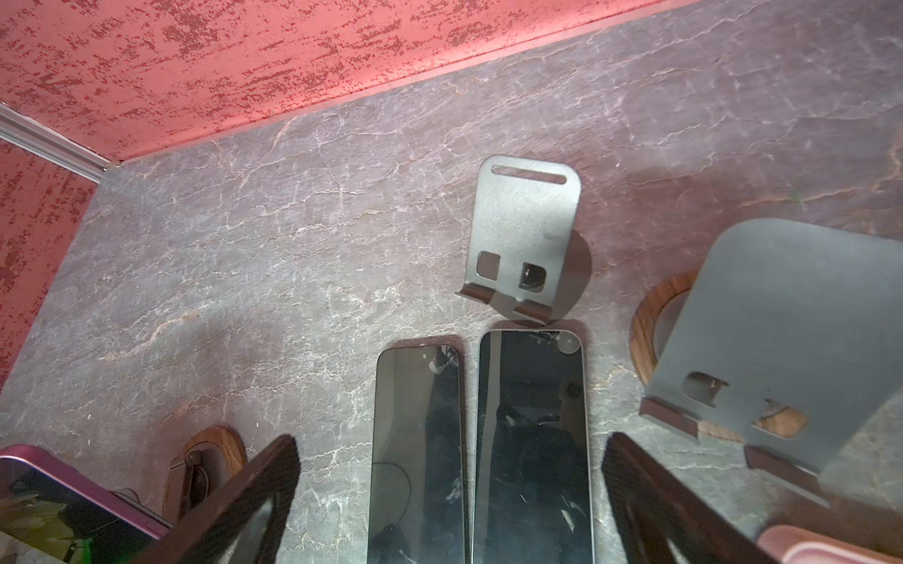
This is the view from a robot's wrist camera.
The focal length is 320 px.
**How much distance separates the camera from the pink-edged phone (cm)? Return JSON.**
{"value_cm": 21}

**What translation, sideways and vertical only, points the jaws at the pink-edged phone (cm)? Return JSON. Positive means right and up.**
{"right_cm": -22, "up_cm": -14}

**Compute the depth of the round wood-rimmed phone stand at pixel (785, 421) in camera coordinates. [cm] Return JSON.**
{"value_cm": 14}

